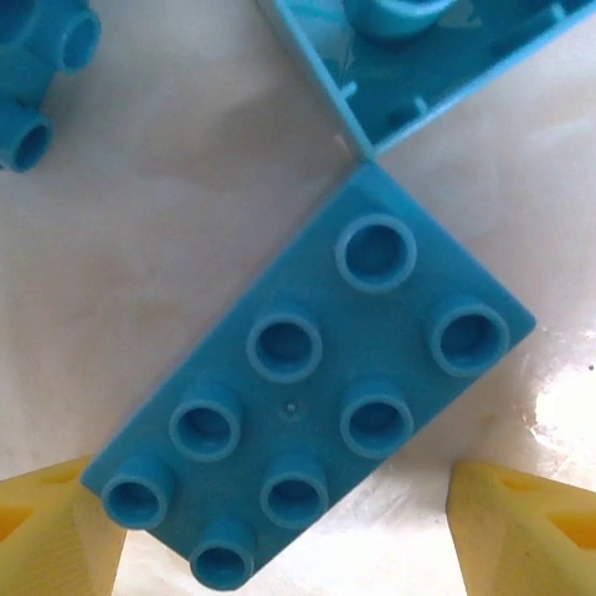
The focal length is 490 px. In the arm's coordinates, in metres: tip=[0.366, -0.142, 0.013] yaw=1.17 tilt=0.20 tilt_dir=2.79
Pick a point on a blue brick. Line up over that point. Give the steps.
Blue brick: at (320, 397)
Where the gripper would land: (291, 480)
Gap right in the picture ≈ 0.005 m
Gap up in the picture ≈ 0.027 m
Picture right, in the arm's axes = (cos(yaw), sin(yaw)) = (cos(1.17), sin(1.17)) = (0.390, 0.921)
Picture up, in the arm's axes = (-sin(yaw), cos(yaw)) = (-0.921, 0.390)
Move = gap right · picture right + gap up · picture up = 0.005 · (0.390, 0.921) + 0.027 · (-0.921, 0.390) = (-0.023, 0.015) m
New position = tip + move = (0.366, -0.142) + (-0.023, 0.015) = (0.343, -0.127) m
Distance to move = √((-0.023)² + 0.015²) = 0.027 m
Lined up to begin with (within 0.02 m)? 0.027 ≥ 0.02, so no
